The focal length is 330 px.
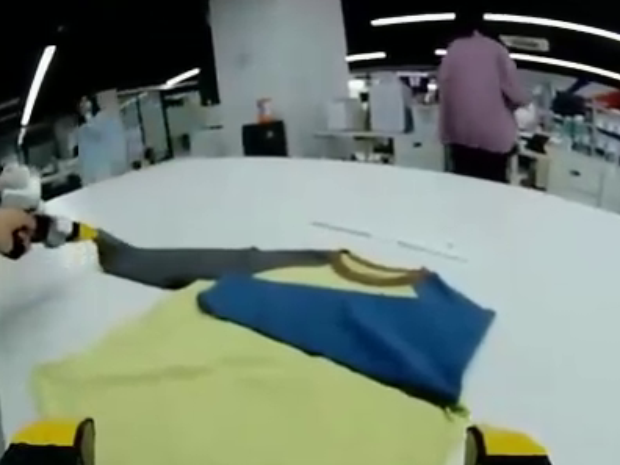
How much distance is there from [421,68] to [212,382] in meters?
6.426

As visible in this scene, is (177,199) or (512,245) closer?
(512,245)

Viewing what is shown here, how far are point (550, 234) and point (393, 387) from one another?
504mm

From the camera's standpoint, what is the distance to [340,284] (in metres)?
0.396

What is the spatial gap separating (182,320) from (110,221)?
0.595m

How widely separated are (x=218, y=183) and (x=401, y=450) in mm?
977

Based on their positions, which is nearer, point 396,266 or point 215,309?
point 215,309

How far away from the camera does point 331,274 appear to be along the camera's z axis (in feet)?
1.384

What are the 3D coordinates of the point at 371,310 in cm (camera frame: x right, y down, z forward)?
(6.5, 8.0, 33.5)

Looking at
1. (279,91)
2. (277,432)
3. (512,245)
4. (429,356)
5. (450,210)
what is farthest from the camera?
(279,91)

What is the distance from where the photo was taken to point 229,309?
0.351 m

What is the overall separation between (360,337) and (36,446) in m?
0.276

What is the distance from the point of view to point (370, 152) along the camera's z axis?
3.208 meters

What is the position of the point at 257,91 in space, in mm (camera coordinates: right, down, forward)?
(-482, -1409, 3057)

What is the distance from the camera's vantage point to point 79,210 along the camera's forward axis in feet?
3.202

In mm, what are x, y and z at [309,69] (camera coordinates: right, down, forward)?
(29, -1630, 3037)

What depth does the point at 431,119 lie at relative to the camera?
2.299 metres

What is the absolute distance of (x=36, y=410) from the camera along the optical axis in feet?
0.657

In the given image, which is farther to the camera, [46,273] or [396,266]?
[46,273]

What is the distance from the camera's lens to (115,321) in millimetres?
342

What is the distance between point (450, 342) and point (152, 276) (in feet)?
1.322

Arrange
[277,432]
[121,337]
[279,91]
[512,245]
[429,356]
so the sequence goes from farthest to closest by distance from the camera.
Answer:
[279,91]
[512,245]
[121,337]
[429,356]
[277,432]

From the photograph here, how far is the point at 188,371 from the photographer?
264mm
